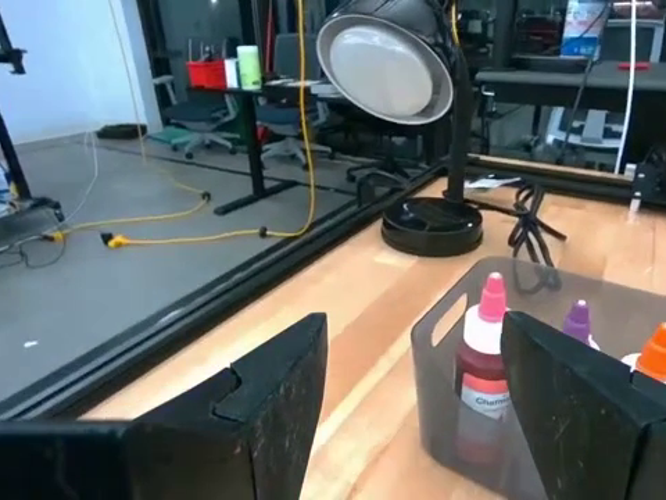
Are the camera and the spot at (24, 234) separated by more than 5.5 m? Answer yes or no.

No

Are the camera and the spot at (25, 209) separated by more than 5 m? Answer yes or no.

No

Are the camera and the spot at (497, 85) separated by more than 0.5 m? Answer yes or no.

Yes

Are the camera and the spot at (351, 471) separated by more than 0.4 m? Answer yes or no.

No

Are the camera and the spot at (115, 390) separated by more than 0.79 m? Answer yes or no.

No

